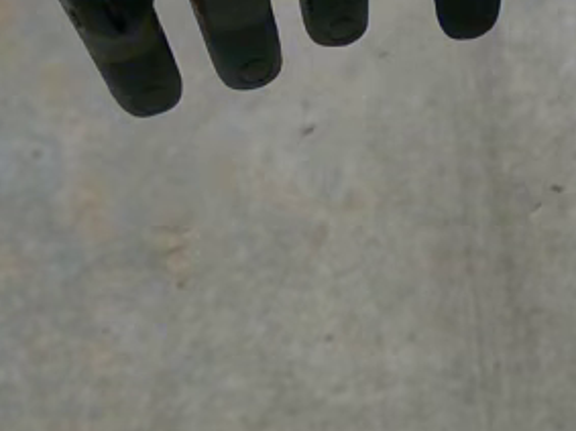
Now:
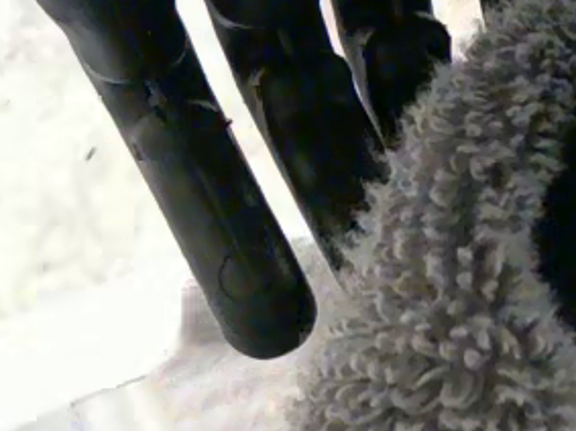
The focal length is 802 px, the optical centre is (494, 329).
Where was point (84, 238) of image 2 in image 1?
out of view
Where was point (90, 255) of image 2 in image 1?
out of view
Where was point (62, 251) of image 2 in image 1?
out of view
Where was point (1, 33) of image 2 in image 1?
out of view
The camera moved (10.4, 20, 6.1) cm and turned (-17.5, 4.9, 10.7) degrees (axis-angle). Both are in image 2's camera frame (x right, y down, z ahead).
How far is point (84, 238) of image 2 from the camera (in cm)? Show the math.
Match in image 1: out of view, so can't triangulate
Depth ≈ 63.9 cm
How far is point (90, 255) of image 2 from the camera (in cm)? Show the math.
Match in image 1: out of view, so can't triangulate
Depth ≈ 64.4 cm
